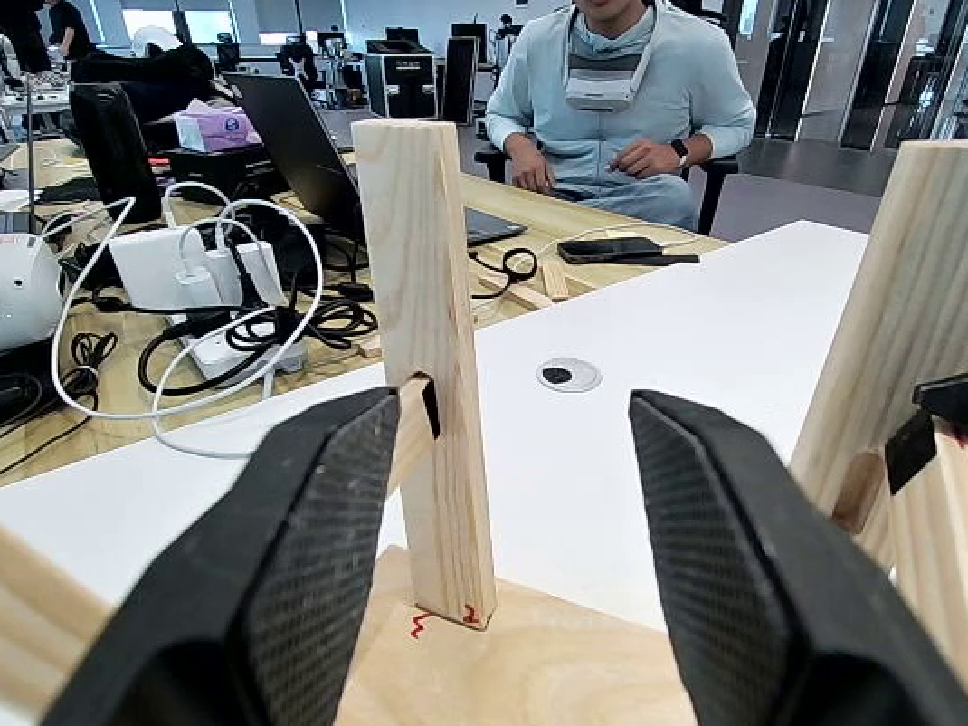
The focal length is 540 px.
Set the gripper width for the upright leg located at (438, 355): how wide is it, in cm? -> about 3.0 cm
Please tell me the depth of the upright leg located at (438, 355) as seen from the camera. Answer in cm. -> about 17.3 cm
